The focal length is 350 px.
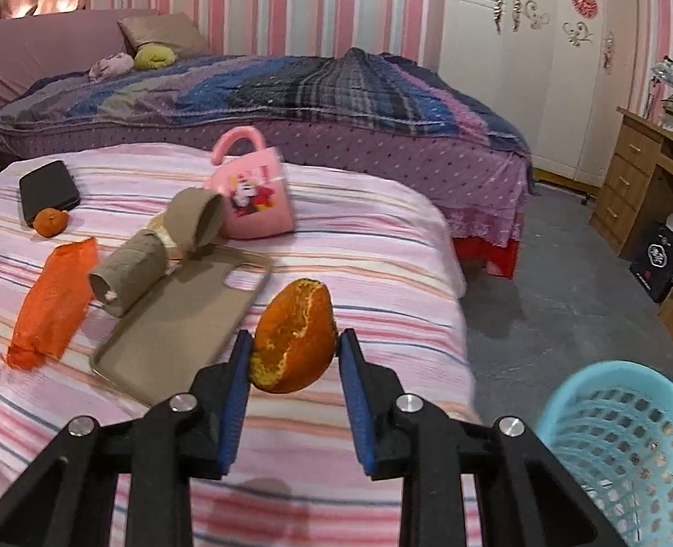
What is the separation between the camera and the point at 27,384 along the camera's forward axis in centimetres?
15.0

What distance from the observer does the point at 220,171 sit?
0.279 m

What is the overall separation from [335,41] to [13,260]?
270.8cm

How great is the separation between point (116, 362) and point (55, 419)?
58 millimetres

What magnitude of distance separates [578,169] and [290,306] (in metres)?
2.744

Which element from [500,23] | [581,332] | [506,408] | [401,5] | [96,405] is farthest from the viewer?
[401,5]

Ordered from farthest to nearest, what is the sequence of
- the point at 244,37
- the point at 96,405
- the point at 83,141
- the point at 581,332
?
the point at 244,37
the point at 581,332
the point at 83,141
the point at 96,405

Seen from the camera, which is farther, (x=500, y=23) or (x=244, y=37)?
(x=244, y=37)

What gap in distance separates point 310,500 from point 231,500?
0.037m

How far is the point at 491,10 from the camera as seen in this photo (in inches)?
59.28

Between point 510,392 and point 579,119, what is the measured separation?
2126 millimetres

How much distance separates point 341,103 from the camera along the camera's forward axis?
806 mm

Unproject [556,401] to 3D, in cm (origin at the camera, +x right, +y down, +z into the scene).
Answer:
(14.6, 8.5, 18.3)

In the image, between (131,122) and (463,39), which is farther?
(463,39)

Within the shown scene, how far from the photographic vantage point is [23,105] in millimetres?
870

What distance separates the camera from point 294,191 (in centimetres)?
36.9

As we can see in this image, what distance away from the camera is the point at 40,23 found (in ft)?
3.225

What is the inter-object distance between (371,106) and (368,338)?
2.463 ft

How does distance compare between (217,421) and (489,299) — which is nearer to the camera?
(217,421)

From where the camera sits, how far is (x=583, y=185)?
2068 millimetres

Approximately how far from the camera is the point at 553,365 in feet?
2.807

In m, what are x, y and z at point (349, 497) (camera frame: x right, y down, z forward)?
(0.010, 0.109, 0.143)

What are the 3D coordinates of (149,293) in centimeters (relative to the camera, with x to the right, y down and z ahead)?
(-13.9, 1.7, 23.2)
